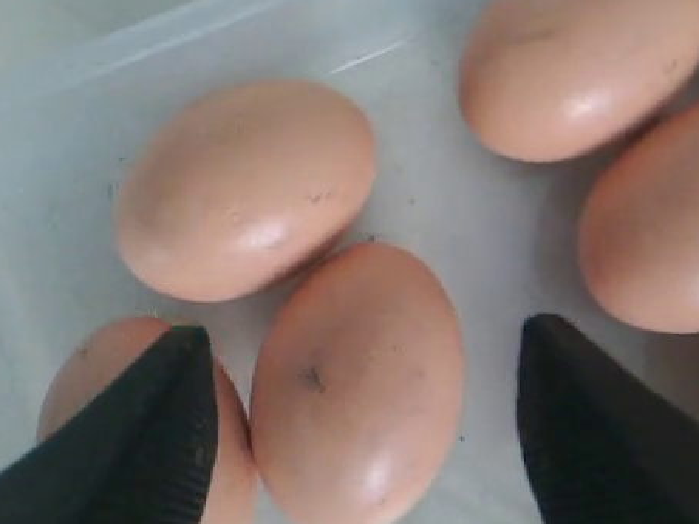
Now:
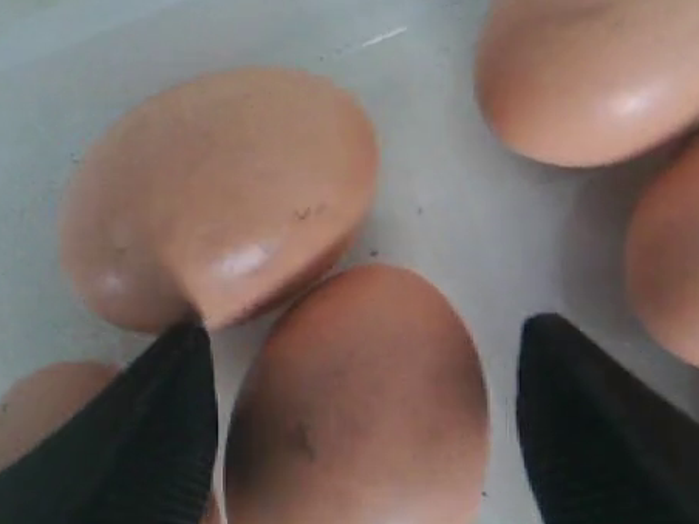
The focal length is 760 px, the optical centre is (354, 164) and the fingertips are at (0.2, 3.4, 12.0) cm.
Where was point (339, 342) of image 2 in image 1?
[343, 304]
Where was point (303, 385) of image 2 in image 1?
[314, 338]
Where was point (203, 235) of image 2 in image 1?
[235, 215]
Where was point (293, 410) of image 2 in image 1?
[306, 356]
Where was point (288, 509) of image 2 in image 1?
[303, 430]
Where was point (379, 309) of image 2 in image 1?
[376, 278]
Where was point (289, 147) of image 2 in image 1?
[304, 144]
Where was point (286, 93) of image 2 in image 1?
[302, 100]
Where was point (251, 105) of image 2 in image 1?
[271, 111]
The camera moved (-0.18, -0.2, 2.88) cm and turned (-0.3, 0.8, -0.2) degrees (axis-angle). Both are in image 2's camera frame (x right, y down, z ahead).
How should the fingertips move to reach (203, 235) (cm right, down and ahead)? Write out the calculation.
In image 1: (235, 215)
Lens distortion: small
Corrected for the turn = (235, 215) rotated by (0.3, -0.8, 0.2) degrees = (224, 211)
Disparity in y = 211 - 235 = -24 px
Pixels from centre = 211 - 164 = 47 px
Depth = (focal length × move down - pixels from centre × move ahead) / disparity = (760 × (-0.2) - 47 × 2.88) / (-24) = (-152 - 135.36) / (-24) = -287.36 / (-24) = 12.0 cm
Right of the camera = (x - centre x) × depth / focal length = (203 - 354) × 12.0 / 760 = -2.4 cm
Down from the camera = (y - centre y) × depth / focal length = (235 - 164) × 12.0 / 760 = 1.1 cm
From the fingertips = (right, down, depth) - fingertips = (-2.4, 1.1, 12.0) - (0.2, 3.4, 12.0) = (-2.6, -2.3, 0.0) cm
Would the fingertips close on that exact spot? no
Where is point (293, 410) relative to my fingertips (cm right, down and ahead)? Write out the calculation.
In image 1: (306, 356)
Lens distortion: small
Corrected for the turn = (306, 356) rotated by (0.3, -0.8, 0.2) degrees = (295, 352)
Disparity in y = 352 - 410 = -58 px
Pixels from centre = 352 - 164 = 188 px
Depth = (focal length × move down - pixels from centre × move ahead) / disparity = (760 × (-0.2) - 188 × 2.88) / (-58) = (-152 - 541.44) / (-58) = -693.44 / (-58) = 12.0 cm
Right of the camera = (x - centre x) × depth / focal length = (293 - 354) × 12.0 / 760 = -1.0 cm
Down from the camera = (y - centre y) × depth / focal length = (410 - 164) × 12.0 / 760 = 3.9 cm
From the fingertips = (right, down, depth) - fingertips = (-1.0, 3.9, 12.0) - (0.2, 3.4, 12.0) = (-1.2, 0.5, 0.0) cm
Would the fingertips close on that exact spot? yes
